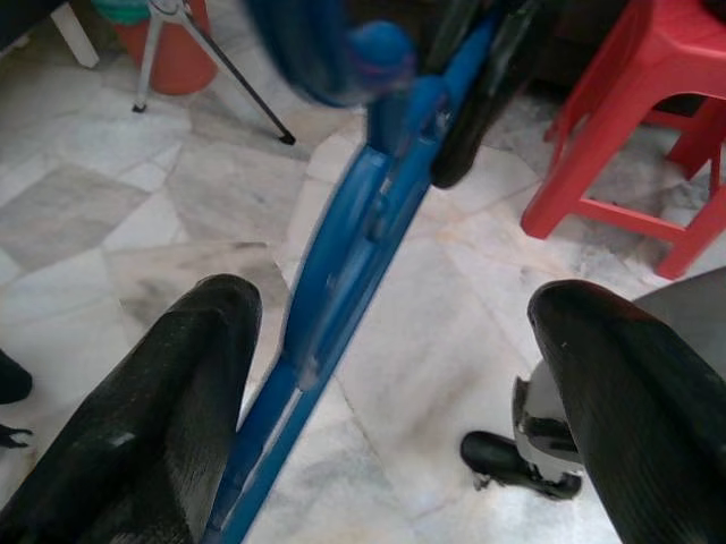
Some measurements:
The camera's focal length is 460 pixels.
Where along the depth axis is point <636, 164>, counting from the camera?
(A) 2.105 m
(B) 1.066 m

(B)

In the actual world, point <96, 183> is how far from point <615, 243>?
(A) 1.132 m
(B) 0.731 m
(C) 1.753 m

(A)

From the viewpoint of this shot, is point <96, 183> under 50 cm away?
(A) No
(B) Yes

(A)

